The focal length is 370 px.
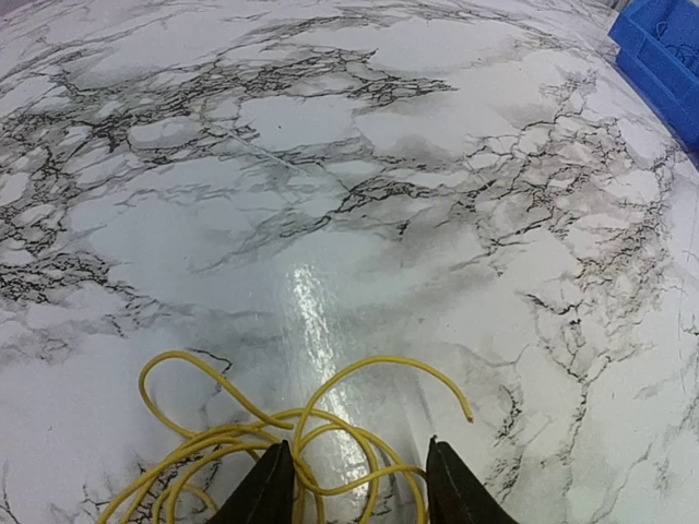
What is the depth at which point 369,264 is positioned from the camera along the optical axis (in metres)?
0.137

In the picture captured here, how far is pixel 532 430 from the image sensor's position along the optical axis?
0.115 m

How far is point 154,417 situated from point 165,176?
9.9 cm

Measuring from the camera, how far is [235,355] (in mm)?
115

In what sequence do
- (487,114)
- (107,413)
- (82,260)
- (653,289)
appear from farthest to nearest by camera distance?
(487,114), (653,289), (82,260), (107,413)

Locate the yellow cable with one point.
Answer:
(382, 360)

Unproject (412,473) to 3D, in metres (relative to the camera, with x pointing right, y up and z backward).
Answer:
(0.018, -0.065, -0.105)

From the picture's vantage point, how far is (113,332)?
111 millimetres

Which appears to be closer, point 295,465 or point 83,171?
point 295,465

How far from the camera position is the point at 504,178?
169mm

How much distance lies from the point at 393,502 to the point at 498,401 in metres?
0.051

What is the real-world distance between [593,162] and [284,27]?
0.220 m

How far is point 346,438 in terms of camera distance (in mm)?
108

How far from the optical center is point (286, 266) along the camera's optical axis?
13.2 centimetres

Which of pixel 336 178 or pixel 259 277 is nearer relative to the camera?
pixel 259 277

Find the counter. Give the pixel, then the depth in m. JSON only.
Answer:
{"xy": [328, 143], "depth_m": 0.162}

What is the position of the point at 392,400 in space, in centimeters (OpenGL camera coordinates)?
(1.2, -4.3, -11.5)

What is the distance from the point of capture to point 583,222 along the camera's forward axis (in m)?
0.165

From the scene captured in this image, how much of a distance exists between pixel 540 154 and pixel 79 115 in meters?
0.262
